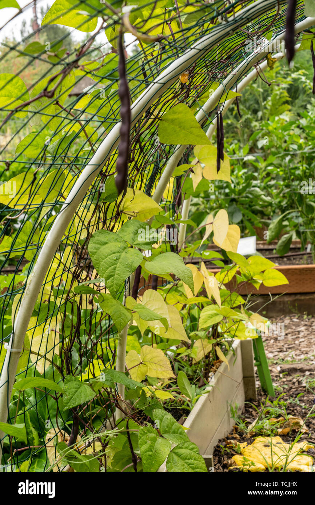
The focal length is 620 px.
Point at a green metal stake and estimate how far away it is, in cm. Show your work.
Pixel: (263, 366)
Opposite edges: (256, 338), (270, 396)
Size in the image = √((270 - 256)² + (396 - 338)²) = 60 px
Physical size ≈ 15.2 cm
Depth = focal length × physical size / size in the image = 620 × 15.2 / 60 = 157.1 cm
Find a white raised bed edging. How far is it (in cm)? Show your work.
Pixel: (222, 399)
Opposite edges: (164, 471), (251, 341)
Size in the image = √((251 - 164)² + (471 - 341)²) = 156 px
Physical size ≈ 35.0 cm
Depth = focal length × physical size / size in the image = 620 × 35.0 / 156 = 139.1 cm
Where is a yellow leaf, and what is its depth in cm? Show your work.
Pixel: (211, 284)
Opposite edges: (201, 262), (220, 306)
Size in the image = √((220 - 201)² + (306 - 262)²) = 48 px
Physical size ≈ 9.7 cm
Depth = focal length × physical size / size in the image = 620 × 9.7 / 48 = 125.3 cm
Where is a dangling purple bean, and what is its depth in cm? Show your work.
Pixel: (125, 121)
Opposite edges: (119, 194), (120, 30)
Size in the image = √((120 - 119)² + (194 - 30)²) = 164 px
Physical size ≈ 19.0 cm
Depth = focal length × physical size / size in the image = 620 × 19.0 / 164 = 71.8 cm
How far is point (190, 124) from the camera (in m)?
0.92
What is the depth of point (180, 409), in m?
1.28
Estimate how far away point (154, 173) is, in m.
1.15
